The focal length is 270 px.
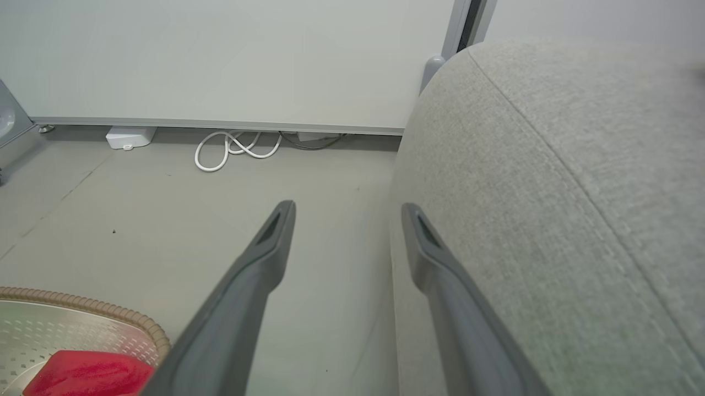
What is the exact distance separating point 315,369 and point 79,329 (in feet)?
0.870

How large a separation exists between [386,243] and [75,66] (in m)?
0.734

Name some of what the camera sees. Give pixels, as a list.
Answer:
- white cable [231,148]

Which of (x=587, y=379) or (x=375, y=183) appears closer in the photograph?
(x=587, y=379)

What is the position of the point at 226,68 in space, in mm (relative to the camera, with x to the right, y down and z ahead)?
(-249, -261, 540)

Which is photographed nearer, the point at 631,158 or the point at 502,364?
the point at 502,364

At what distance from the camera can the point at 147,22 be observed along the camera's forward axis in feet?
1.571

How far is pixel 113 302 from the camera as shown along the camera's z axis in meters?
0.393

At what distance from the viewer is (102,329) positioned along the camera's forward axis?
25.7 cm

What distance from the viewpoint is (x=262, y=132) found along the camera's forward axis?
0.734 meters

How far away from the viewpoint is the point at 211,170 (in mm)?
615

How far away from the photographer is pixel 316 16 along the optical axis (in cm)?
47.6

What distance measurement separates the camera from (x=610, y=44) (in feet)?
0.662

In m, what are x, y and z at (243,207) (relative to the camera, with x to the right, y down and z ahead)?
(-0.215, 0.021, 0.546)

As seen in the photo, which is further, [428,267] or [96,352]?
[96,352]

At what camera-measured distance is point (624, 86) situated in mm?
143

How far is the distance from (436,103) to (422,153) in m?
0.049

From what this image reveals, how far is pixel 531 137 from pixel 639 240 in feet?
0.238
